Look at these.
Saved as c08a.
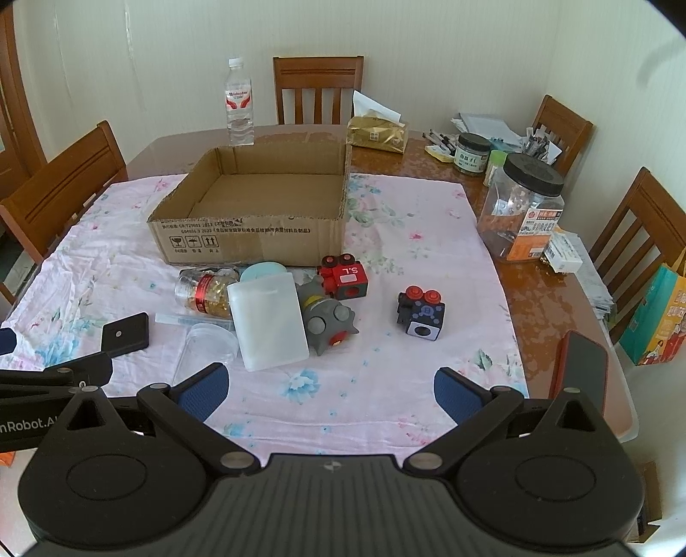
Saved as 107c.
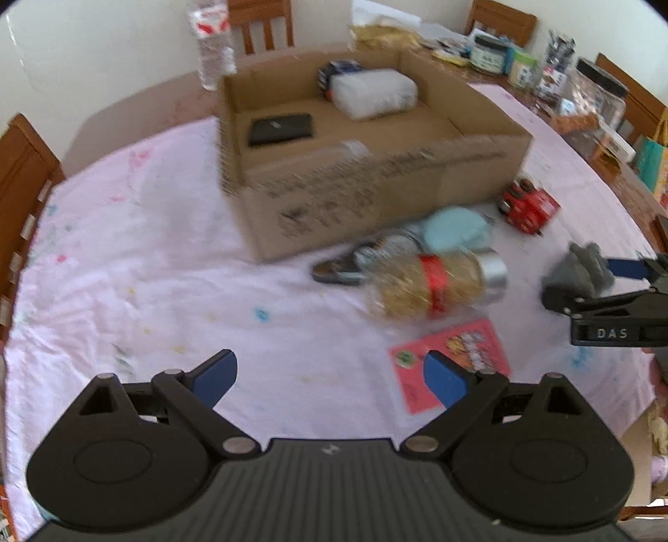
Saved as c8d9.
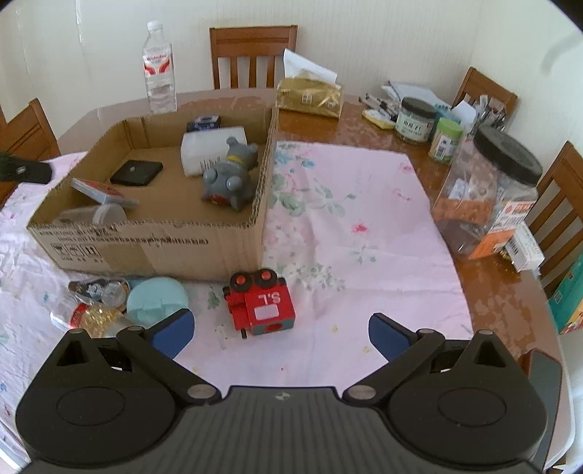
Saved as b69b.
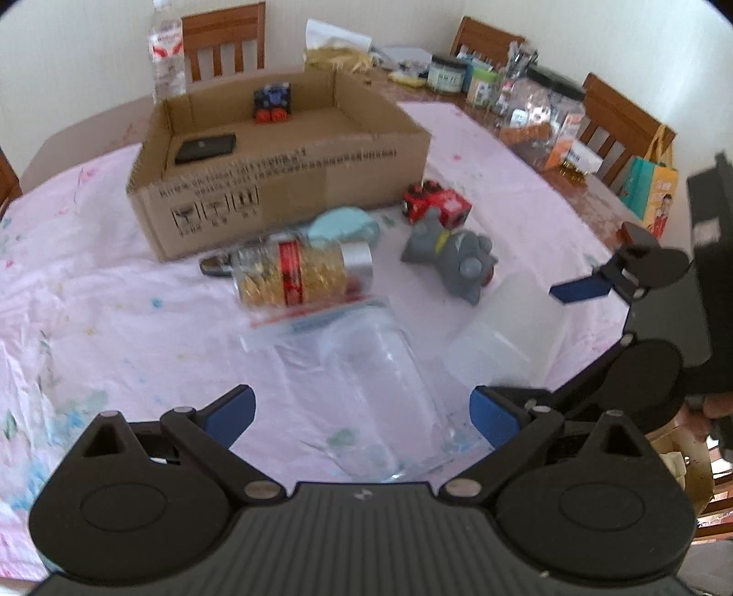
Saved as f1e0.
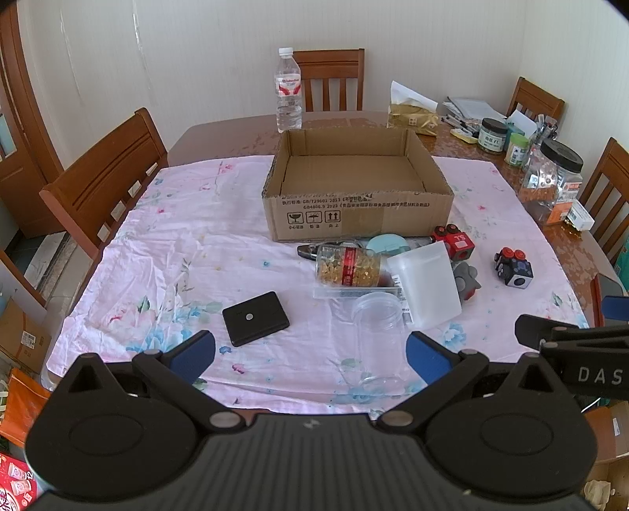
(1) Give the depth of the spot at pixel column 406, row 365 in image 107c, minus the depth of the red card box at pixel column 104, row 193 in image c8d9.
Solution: -64 mm
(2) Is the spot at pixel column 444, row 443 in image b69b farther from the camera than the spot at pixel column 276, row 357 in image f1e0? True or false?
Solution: false
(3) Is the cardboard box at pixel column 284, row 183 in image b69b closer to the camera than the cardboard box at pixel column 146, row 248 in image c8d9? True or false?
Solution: false
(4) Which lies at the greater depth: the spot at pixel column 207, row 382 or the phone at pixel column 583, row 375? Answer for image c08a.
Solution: the phone at pixel column 583, row 375
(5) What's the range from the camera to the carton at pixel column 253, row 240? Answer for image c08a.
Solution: 366 mm
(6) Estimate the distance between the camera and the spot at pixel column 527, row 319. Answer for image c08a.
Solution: 348 mm
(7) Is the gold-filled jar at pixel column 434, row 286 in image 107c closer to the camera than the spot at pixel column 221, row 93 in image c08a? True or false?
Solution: true
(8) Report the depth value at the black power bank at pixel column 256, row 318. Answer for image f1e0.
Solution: 313 mm
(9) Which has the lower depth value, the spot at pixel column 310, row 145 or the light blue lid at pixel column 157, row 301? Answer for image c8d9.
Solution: the light blue lid at pixel column 157, row 301
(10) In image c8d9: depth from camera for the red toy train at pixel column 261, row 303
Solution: 206 mm
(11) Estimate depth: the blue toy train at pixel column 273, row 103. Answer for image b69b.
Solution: 363 mm
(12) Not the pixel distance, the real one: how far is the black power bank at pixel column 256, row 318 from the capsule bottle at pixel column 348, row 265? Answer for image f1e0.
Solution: 116 mm
